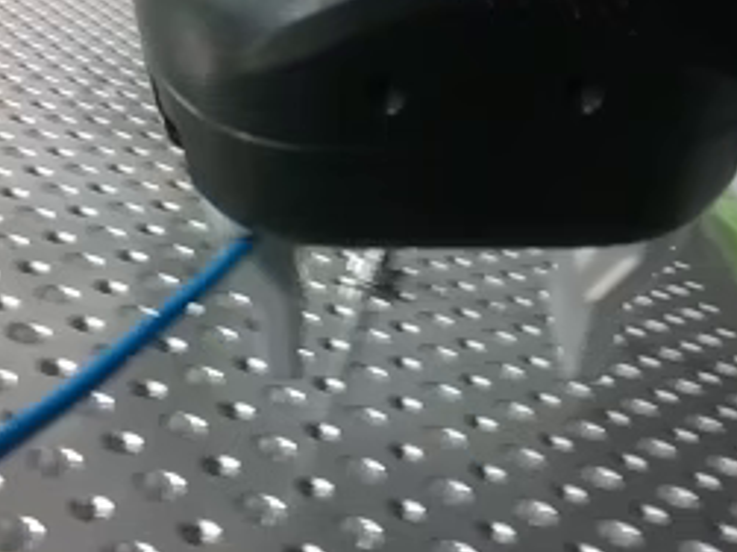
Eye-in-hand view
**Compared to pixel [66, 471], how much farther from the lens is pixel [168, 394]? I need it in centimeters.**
3

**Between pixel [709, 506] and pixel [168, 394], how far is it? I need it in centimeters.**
13

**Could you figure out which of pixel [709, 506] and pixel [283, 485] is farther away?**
pixel [709, 506]

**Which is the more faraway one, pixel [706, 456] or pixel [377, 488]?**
pixel [706, 456]

